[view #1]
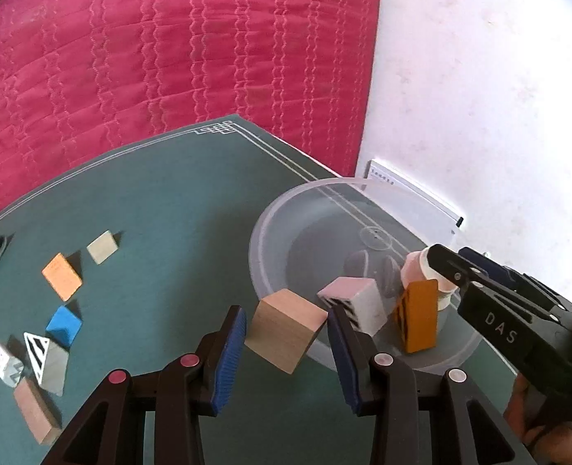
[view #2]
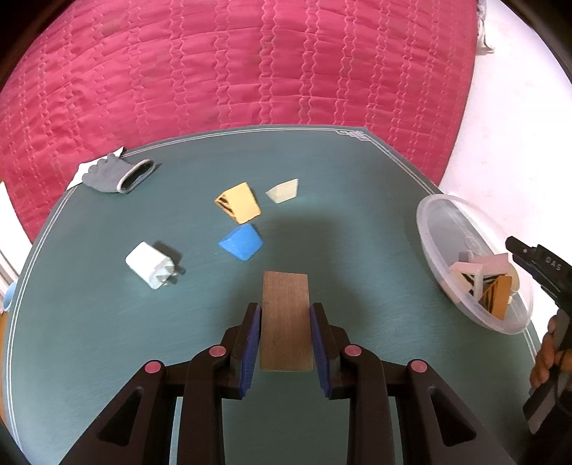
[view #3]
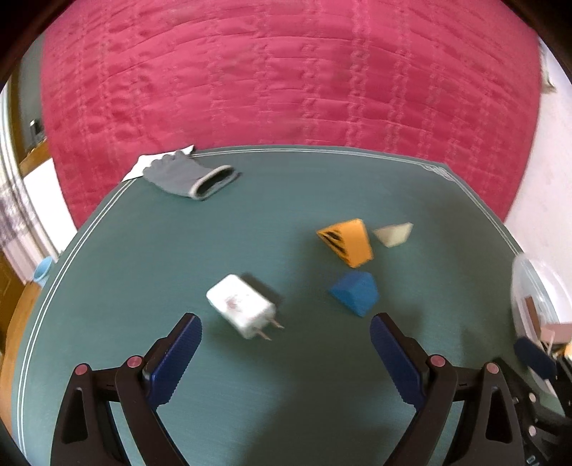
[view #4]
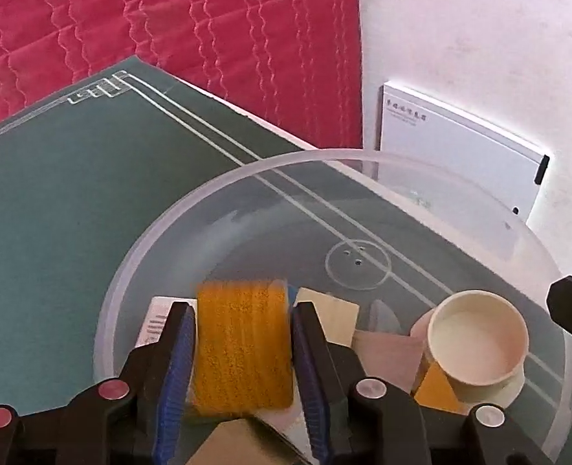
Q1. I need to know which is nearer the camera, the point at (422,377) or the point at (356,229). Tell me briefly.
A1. I'd say the point at (422,377).

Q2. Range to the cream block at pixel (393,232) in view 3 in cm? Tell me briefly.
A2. About 20.9 centimeters.

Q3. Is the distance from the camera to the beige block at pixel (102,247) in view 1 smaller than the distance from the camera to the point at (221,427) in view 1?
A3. no

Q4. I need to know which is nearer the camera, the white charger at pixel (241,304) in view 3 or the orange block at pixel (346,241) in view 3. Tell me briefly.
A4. Closer: the white charger

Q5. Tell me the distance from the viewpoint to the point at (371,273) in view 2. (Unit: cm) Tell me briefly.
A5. I'd say 20.6 centimeters.

